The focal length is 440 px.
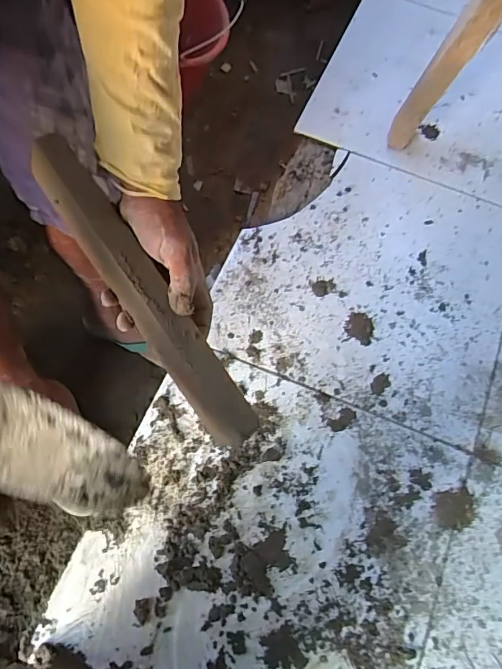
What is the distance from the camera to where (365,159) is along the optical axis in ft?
3.104

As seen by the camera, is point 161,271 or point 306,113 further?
point 306,113

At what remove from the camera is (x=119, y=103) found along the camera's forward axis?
0.404 metres

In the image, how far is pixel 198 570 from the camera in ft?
1.919

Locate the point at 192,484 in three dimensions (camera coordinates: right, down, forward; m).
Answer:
(-0.086, 0.225, 0.641)

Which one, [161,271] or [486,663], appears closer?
[161,271]

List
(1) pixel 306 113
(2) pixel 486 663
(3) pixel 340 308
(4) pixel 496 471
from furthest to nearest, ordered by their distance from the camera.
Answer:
1. (1) pixel 306 113
2. (3) pixel 340 308
3. (4) pixel 496 471
4. (2) pixel 486 663

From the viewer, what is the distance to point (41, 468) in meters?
0.352

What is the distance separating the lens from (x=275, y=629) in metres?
0.562

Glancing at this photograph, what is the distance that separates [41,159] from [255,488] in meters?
0.482

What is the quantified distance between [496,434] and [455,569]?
0.226m

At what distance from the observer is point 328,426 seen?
2.250 feet

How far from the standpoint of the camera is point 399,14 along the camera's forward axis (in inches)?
46.02

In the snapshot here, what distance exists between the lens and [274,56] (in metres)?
1.370

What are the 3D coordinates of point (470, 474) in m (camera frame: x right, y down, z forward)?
(0.344, 0.220, 0.659)

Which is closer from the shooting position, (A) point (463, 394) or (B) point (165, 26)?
(B) point (165, 26)

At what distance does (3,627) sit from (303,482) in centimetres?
55.3

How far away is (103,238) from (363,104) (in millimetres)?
815

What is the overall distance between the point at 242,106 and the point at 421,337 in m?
0.859

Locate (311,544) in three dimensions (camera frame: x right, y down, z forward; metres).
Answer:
(0.087, 0.305, 0.608)

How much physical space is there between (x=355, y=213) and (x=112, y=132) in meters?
0.568

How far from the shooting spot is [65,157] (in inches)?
16.95

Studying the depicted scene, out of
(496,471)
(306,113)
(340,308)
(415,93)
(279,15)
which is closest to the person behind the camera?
(496,471)
